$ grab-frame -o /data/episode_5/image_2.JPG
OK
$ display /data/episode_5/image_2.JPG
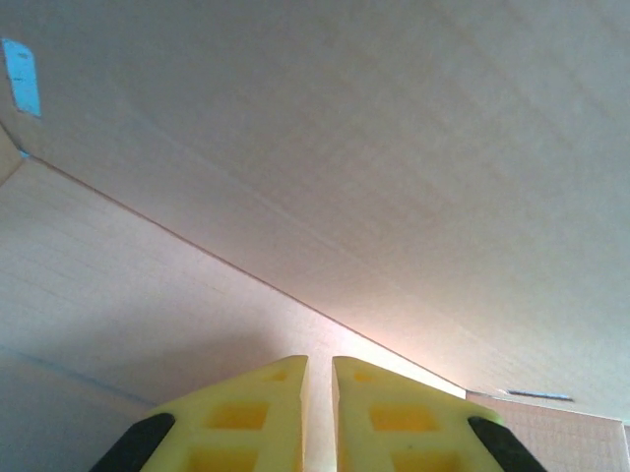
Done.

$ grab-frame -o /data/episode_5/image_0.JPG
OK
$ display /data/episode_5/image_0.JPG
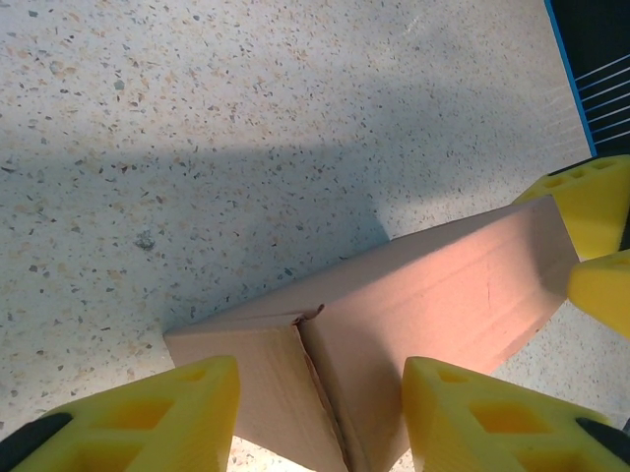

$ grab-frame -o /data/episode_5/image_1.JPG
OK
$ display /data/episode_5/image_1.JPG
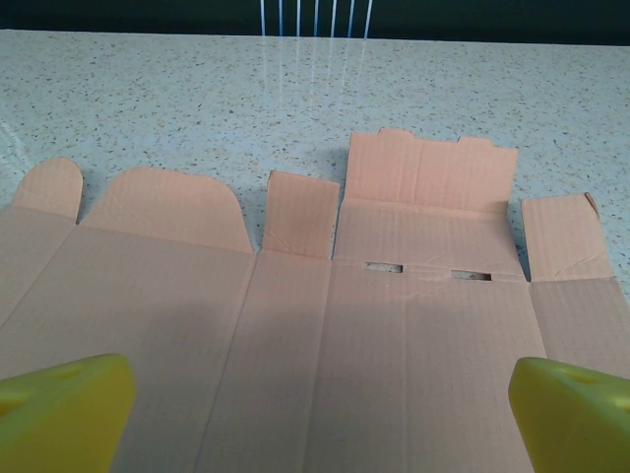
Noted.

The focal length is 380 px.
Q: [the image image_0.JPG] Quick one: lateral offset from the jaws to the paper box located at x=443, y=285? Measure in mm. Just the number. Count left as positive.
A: -36
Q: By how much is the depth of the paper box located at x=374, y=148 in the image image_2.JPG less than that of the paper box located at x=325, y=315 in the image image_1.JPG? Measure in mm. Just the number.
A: 136
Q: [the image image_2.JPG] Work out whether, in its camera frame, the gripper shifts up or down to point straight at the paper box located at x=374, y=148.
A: up
